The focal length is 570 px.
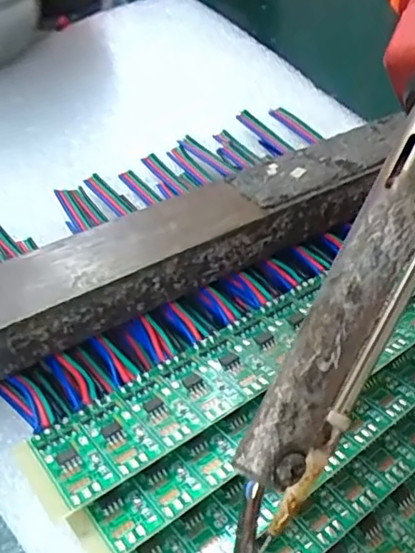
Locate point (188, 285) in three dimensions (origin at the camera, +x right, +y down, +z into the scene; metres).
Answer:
(-0.005, 0.004, 0.185)

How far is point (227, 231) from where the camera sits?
0.601 feet

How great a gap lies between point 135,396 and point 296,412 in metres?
0.07

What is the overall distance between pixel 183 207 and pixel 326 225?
0.159ft

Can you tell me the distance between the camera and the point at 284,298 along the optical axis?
0.590 feet

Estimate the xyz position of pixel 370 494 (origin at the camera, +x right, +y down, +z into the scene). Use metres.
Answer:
(0.041, 0.056, 0.134)

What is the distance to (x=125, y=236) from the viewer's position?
0.621 ft

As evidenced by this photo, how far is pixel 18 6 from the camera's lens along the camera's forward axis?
293mm

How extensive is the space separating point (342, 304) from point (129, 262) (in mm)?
84

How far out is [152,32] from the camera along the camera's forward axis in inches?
12.64

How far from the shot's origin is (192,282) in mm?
185

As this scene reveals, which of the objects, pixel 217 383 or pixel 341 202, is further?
pixel 341 202

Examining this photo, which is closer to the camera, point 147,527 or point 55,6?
point 147,527

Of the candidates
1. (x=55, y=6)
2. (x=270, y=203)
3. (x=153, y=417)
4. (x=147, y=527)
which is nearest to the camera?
(x=147, y=527)

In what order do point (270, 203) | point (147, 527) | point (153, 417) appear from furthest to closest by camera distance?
point (270, 203) > point (153, 417) > point (147, 527)

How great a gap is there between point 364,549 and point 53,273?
4.56 inches

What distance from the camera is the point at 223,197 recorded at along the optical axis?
197 mm

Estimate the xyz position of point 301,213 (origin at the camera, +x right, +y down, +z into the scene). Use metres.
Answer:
(0.032, -0.020, 0.193)

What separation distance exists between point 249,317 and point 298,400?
0.234 ft

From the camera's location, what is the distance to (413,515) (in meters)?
0.13

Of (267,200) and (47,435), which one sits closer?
(47,435)

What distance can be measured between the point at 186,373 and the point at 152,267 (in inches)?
1.32

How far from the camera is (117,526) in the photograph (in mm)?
128
